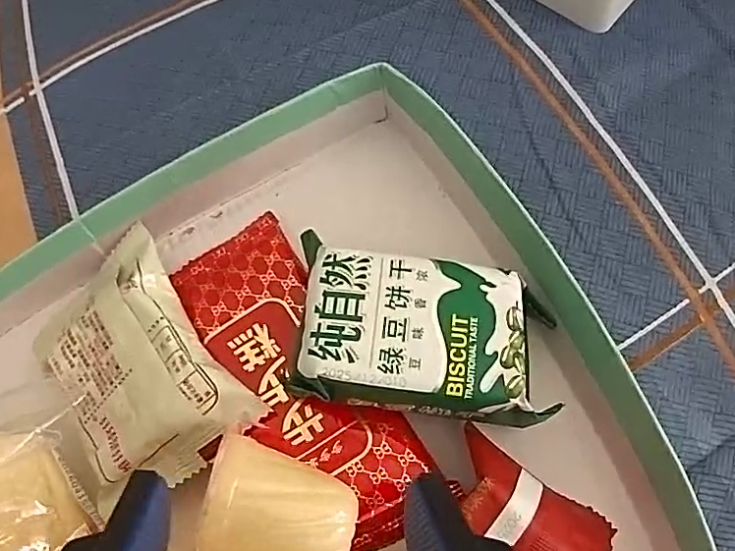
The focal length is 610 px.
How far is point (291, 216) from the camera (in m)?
0.213
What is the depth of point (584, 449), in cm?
16.7
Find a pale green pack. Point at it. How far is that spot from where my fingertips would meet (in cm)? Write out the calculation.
Where the fingertips would meet: pixel (286, 493), depth: about 12.9 cm
Pale green pack: pixel (430, 337), depth: about 15.6 cm
Forward = object depth - fingertip depth = 15.6 - 12.9 = 2.7 cm
Right of the fingertips: about 3.8 cm
Down from the fingertips: about -3.4 cm
Straight-line distance = sqrt(forward^2 + right^2 + down^2) = sqrt(2.7^2 + 3.8^2 + (-3.4)^2) = 5.8 cm
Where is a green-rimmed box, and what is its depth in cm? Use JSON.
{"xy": [360, 159], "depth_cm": 21.4}
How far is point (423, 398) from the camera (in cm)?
15.4
